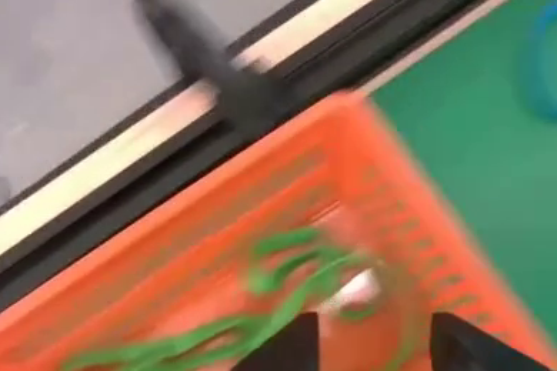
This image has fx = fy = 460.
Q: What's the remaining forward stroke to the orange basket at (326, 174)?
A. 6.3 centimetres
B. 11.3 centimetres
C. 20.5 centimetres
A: A
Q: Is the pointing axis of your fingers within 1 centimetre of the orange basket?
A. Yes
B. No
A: B
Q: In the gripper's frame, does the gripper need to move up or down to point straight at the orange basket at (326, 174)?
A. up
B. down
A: A
